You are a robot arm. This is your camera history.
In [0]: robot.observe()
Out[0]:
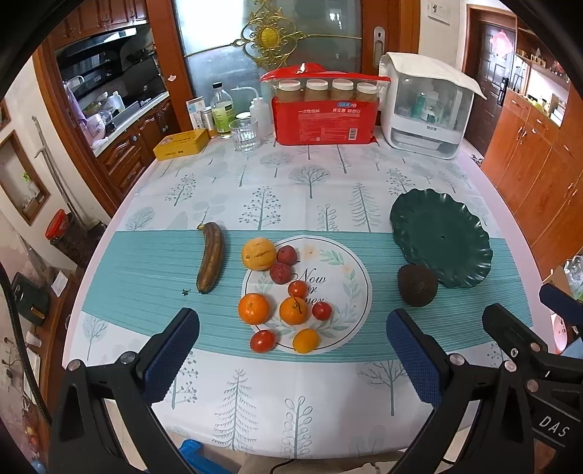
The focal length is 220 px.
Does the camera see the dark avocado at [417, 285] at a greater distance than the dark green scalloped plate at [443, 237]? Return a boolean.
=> False
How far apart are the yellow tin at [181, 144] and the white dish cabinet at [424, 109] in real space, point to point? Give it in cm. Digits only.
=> 73.7
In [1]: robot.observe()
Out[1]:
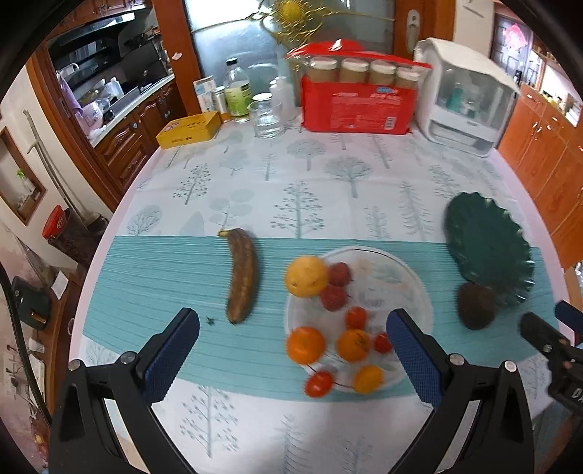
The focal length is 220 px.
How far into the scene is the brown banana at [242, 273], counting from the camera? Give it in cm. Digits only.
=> 28.1
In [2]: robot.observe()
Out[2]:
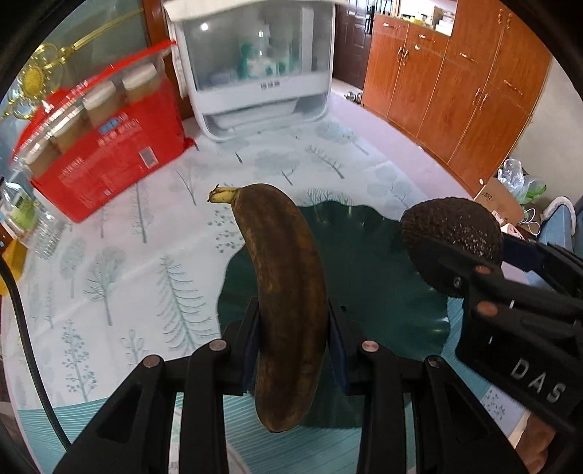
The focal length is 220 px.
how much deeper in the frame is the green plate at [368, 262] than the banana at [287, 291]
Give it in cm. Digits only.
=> 14.0
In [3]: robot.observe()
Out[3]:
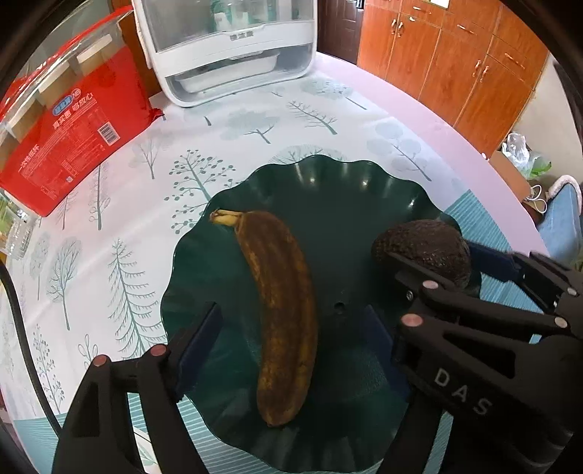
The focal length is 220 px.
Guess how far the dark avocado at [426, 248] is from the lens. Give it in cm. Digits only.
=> 11.7
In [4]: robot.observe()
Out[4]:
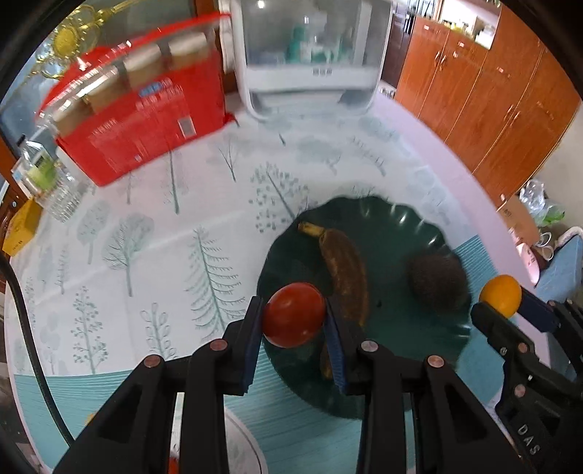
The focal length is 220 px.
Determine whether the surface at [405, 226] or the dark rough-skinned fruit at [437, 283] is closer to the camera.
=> dark rough-skinned fruit at [437, 283]
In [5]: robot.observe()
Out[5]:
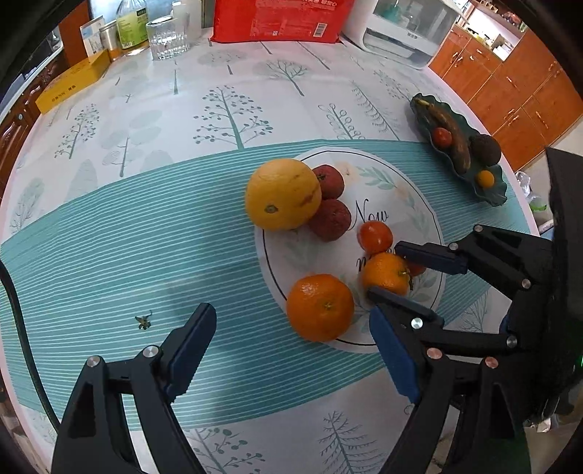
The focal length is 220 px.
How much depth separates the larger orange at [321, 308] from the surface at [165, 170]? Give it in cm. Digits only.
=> 4.8
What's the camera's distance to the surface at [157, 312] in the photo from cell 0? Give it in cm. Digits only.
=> 32.8
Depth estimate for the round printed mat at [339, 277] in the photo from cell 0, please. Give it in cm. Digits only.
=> 34.9
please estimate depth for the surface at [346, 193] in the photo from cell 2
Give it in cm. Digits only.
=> 30.1
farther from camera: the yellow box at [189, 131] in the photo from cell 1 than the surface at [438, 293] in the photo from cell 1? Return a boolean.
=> True
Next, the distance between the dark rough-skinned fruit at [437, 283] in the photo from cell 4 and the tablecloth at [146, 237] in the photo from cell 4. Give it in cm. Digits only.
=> 34.4
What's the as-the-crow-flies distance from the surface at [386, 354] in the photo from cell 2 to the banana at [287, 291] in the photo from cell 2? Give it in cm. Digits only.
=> 5.0
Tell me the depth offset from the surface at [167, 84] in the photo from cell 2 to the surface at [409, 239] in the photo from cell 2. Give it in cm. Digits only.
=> -12.8
